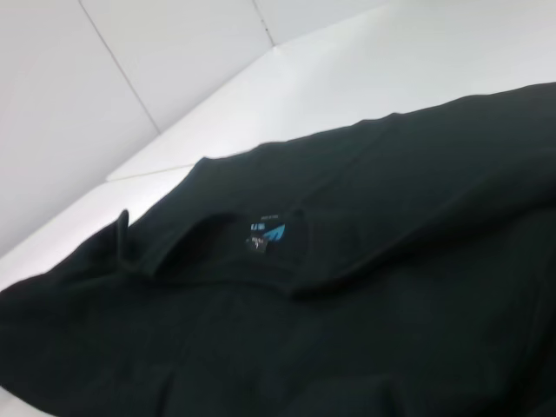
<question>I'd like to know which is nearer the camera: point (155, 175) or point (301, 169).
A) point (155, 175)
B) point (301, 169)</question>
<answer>B) point (301, 169)</answer>
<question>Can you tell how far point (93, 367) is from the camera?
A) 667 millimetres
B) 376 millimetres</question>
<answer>B) 376 millimetres</answer>
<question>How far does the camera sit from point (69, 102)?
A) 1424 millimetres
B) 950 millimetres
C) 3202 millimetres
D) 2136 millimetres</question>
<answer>B) 950 millimetres</answer>
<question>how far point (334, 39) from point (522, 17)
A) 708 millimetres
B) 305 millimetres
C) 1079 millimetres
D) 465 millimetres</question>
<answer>D) 465 millimetres</answer>
